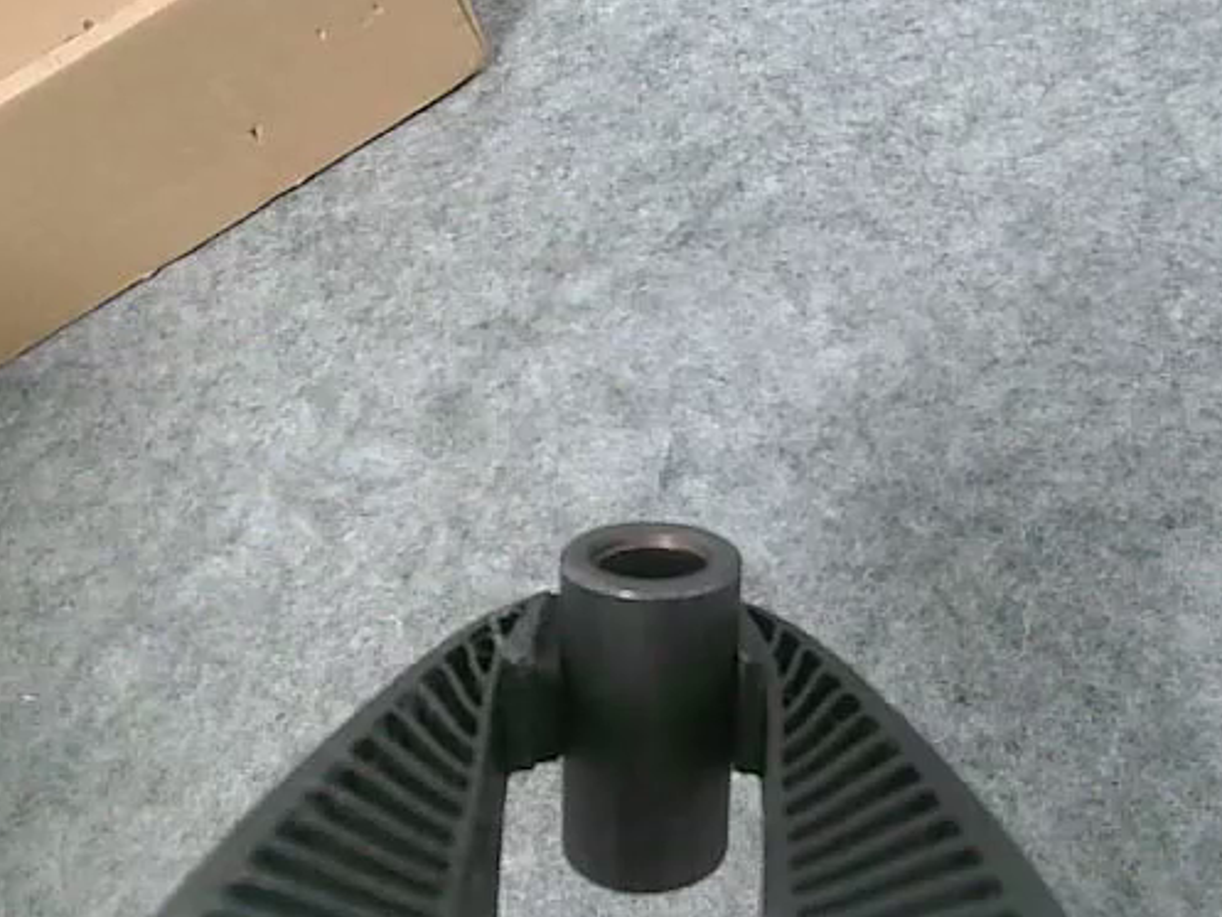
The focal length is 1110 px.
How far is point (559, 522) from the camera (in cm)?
26.2
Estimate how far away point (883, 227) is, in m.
0.28
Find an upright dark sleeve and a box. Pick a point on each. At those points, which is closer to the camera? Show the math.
Upright dark sleeve: pixel (645, 719), depth ≈ 12.1 cm
Box: pixel (151, 104), depth ≈ 28.9 cm
Compare the depths: 12.1 < 28.9
Closer: upright dark sleeve
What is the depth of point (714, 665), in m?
0.12
